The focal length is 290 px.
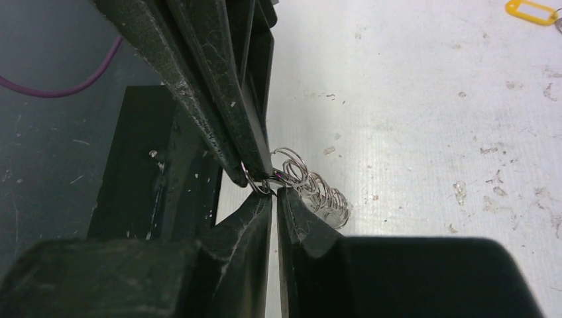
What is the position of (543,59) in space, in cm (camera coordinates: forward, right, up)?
(28.6, 26.6, 10.0)

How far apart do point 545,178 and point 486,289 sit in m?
0.30

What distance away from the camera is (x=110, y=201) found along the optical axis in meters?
0.31

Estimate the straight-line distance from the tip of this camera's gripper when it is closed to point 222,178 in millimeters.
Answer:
159

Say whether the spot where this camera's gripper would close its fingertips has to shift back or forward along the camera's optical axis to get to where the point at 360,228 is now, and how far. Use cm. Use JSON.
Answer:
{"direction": "forward", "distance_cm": 11.1}

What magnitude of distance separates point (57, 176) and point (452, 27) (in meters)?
0.48

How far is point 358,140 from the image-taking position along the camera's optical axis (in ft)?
0.94

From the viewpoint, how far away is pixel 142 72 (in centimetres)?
36.0

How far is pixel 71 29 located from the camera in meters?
0.40

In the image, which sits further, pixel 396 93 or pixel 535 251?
pixel 396 93

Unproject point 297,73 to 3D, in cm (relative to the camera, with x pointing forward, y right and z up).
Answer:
(32.4, 2.1, 9.5)

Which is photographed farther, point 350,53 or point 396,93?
point 350,53

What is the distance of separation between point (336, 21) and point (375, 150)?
0.547 feet

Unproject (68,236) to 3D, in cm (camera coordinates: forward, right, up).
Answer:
(30.2, -22.3, -8.3)

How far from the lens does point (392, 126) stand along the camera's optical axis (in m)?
0.29

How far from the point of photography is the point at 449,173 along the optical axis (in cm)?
26.4

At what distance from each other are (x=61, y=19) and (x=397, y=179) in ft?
1.65

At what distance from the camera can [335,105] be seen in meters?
0.30

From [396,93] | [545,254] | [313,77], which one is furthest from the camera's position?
[313,77]

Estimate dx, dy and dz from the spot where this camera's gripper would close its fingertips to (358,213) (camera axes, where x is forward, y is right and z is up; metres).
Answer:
(0.115, 0.077, -0.033)

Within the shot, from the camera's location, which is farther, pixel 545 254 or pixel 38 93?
pixel 38 93

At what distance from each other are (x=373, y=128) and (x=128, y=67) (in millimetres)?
311

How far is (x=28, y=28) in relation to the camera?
0.42 m

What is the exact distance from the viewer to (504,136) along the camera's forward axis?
26.7 centimetres

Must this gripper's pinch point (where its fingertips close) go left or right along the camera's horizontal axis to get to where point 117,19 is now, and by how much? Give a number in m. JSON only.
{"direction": "left", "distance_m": 0.050}

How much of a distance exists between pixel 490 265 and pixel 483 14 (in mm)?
385

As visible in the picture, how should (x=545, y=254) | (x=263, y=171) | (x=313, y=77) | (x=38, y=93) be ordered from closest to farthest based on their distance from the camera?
(x=263, y=171) < (x=545, y=254) < (x=313, y=77) < (x=38, y=93)
